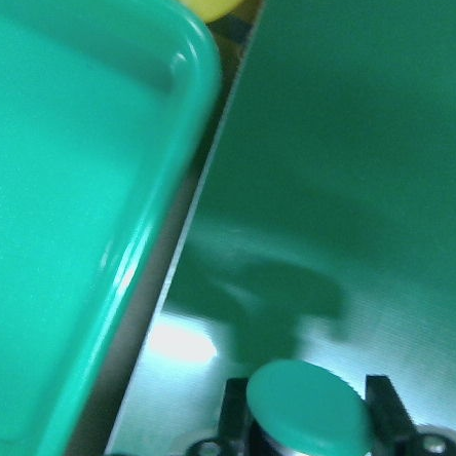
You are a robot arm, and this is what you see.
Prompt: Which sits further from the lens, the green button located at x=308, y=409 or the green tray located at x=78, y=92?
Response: The green tray.

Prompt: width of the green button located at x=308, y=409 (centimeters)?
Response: 3.8 cm.

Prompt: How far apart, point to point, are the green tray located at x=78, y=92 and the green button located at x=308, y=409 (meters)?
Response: 0.166 m.

